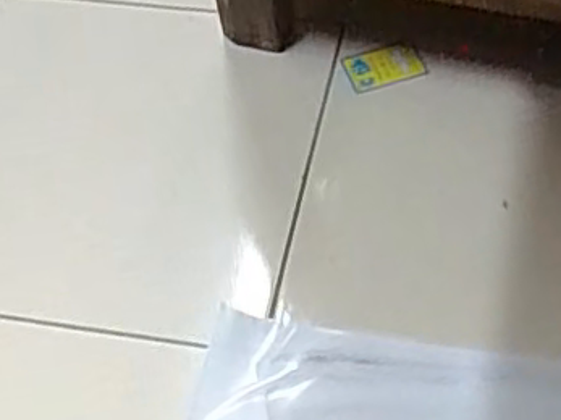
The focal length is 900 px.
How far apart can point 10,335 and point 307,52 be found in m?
0.313

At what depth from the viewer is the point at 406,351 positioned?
0.555 metres

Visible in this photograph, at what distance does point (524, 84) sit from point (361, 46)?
0.133 metres

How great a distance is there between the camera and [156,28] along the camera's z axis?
0.763m

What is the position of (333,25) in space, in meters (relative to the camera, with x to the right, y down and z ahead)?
(0.043, -0.147, 0.718)

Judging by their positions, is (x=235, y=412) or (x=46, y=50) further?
(x=46, y=50)

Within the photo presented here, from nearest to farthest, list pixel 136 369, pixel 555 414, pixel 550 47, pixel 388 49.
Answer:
1. pixel 555 414
2. pixel 136 369
3. pixel 550 47
4. pixel 388 49

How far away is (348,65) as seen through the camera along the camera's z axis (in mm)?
707

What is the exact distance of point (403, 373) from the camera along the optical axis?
0.546 m

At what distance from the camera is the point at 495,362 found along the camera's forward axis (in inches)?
21.32

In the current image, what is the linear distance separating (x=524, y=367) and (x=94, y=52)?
0.439m

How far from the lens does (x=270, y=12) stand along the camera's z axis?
69.7 centimetres

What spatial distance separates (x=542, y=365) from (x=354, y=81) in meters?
0.275

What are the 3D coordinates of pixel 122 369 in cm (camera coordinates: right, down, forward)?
(-10.0, 10.0, 57.2)

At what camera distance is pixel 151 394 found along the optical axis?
22.07 inches

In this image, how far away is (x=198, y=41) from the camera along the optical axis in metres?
0.749

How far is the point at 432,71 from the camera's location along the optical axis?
695 mm

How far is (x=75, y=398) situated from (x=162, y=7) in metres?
0.354

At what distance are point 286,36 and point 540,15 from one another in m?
0.205

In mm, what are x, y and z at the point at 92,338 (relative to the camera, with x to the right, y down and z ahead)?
(-121, 83, 588)

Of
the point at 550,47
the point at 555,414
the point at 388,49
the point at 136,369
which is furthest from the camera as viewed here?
the point at 388,49

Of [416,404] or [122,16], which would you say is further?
[122,16]

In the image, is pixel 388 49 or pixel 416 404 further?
pixel 388 49
